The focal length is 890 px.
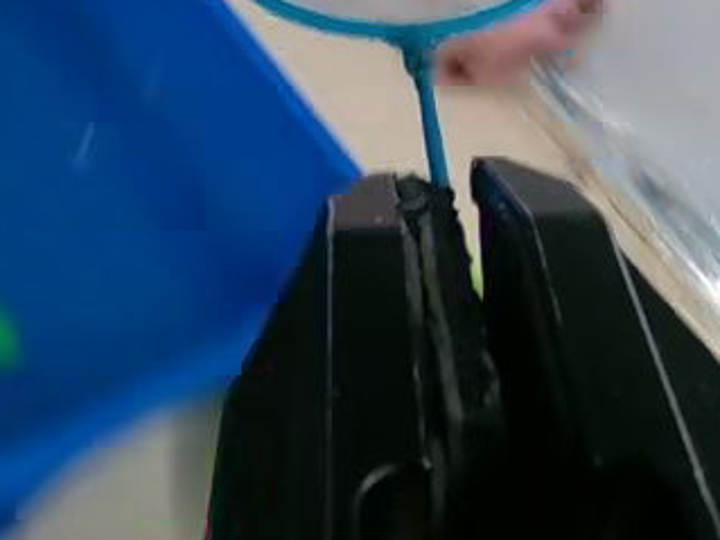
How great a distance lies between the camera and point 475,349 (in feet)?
0.23

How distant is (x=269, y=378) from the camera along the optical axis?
0.07m

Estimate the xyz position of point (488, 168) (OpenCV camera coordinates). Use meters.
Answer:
(0.012, -0.010, 0.083)

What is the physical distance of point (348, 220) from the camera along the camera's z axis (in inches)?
2.97

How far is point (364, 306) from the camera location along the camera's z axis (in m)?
0.07

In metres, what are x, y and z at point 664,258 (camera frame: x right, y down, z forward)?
(0.243, -0.010, 0.709)

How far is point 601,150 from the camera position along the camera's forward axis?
74.9 cm

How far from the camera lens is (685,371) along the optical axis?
2.53 inches

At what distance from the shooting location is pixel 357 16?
17.1 centimetres

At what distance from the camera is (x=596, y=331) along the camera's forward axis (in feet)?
0.21

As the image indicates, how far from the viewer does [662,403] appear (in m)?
0.06

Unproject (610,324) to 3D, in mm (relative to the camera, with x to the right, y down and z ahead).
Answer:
(18, 4, 65)
